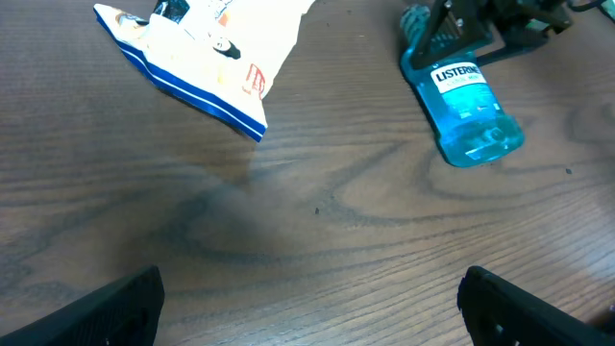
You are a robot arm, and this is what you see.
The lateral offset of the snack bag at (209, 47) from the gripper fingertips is 6.6 centimeters left.
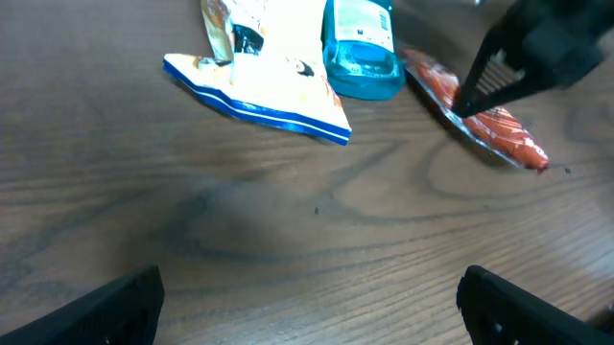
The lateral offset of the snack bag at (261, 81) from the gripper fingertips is 3.3 centimeters left.
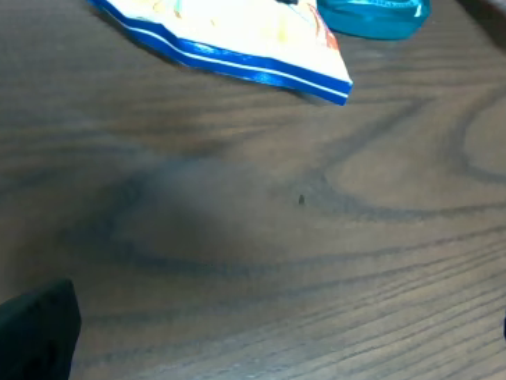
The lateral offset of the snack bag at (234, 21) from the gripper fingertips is 2.8 centimeters left.
